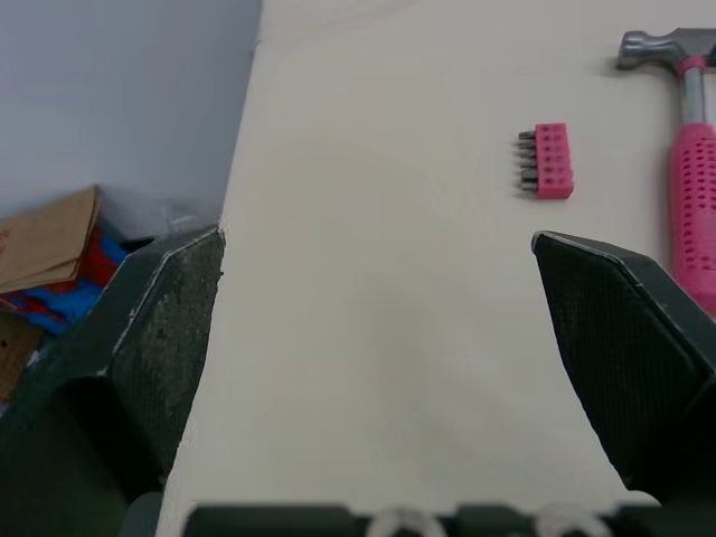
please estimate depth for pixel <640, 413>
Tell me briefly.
Pixel <640, 413> sits about 6.5 centimeters away.

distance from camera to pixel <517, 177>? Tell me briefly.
It's roughly 23.9 centimeters from the lens.

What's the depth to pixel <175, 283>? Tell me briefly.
Roughly 7.1 centimeters.

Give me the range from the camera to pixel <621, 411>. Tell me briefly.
I'd say 6.8 centimeters.

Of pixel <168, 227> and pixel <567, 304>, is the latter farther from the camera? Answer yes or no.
no

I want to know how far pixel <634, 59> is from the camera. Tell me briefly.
Close to 26.3 centimeters.

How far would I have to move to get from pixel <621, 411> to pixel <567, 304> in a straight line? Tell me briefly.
Straight line: 2.3 centimeters.

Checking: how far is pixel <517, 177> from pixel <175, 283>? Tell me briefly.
Best guess: 21.1 centimeters.

